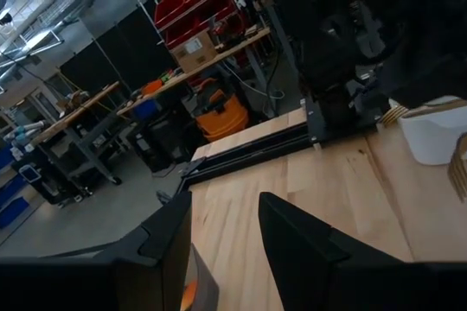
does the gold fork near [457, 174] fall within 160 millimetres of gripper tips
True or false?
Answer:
false
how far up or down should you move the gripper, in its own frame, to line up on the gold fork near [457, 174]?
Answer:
79 millimetres down
